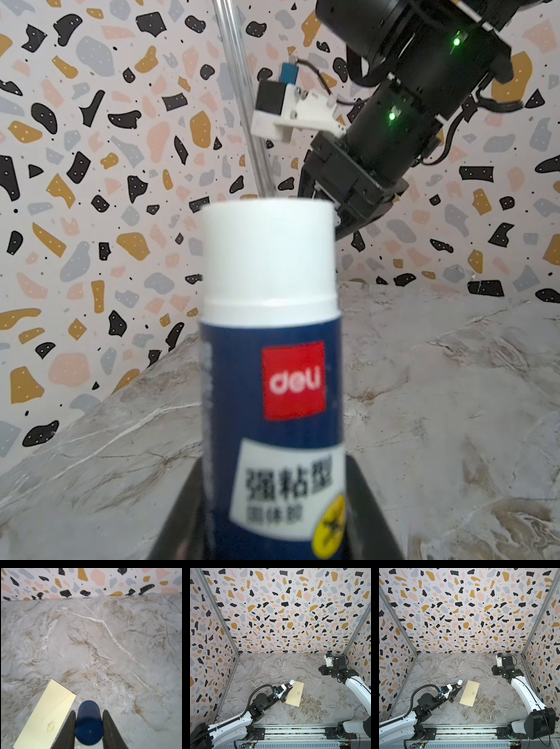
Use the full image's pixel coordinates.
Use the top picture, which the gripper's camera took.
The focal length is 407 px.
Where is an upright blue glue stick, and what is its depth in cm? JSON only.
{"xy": [268, 371], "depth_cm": 6.2}
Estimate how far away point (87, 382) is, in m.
0.648
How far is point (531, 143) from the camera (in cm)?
60.9
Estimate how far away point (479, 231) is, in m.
0.699
